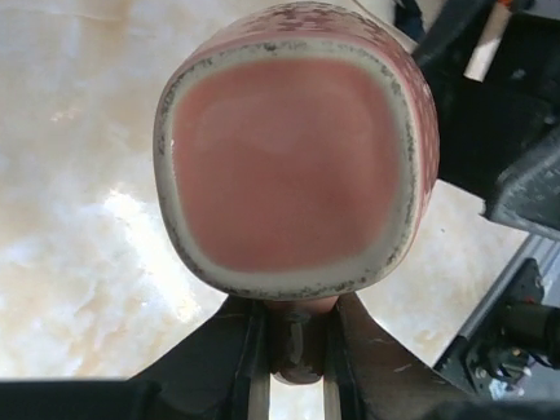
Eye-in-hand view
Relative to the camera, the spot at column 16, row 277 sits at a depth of 0.326 m.
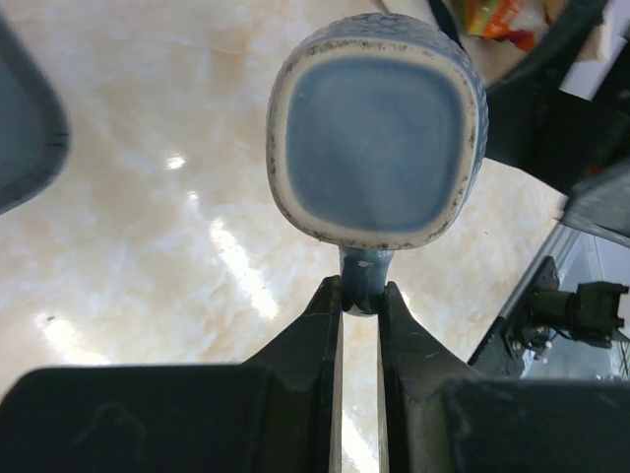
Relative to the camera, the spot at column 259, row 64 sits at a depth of 0.348 m.
